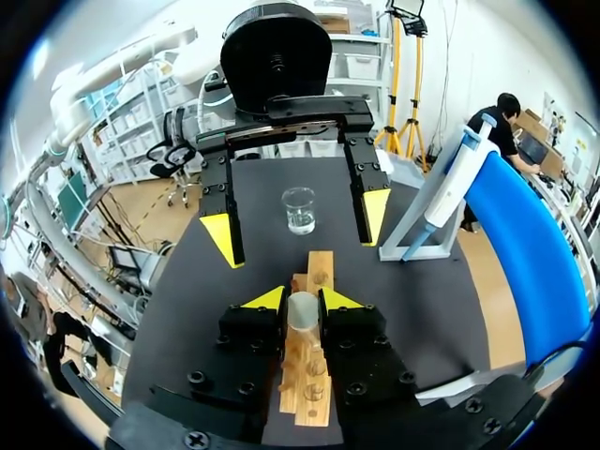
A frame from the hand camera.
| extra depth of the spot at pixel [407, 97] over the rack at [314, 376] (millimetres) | 1491 |
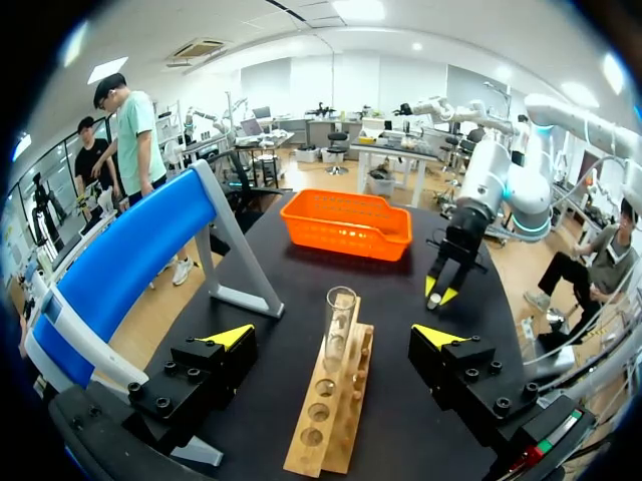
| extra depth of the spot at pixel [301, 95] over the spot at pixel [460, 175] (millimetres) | 692 |
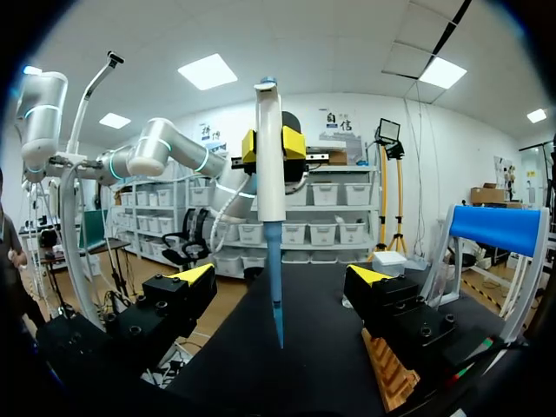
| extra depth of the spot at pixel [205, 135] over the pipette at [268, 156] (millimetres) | 2566 |
